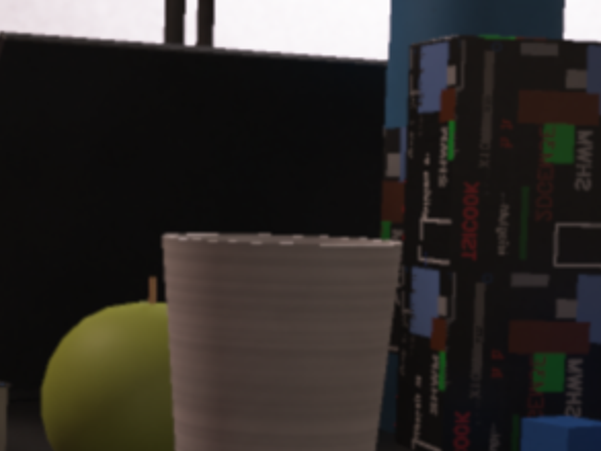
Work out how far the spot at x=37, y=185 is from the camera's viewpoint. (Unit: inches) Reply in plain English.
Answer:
Measured from the camera, the spot at x=37, y=185 is 34.2 inches away.
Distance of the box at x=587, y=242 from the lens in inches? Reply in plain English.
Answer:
The z-distance from the camera to the box at x=587, y=242 is 32.3 inches.
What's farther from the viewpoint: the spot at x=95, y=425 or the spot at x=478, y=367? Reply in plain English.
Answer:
In terms of distance to the camera, between the spot at x=95, y=425 and the spot at x=478, y=367 the larger belongs to the spot at x=478, y=367.
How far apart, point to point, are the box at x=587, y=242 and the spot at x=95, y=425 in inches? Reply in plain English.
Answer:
Between the box at x=587, y=242 and the spot at x=95, y=425, the distance is 11.2 inches.
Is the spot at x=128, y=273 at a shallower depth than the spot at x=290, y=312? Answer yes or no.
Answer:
no
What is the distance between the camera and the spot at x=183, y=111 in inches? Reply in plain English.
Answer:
The spot at x=183, y=111 lies at roughly 35.3 inches from the camera.
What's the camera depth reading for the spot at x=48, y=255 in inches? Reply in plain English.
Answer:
The spot at x=48, y=255 has a depth from the camera of 35.4 inches.
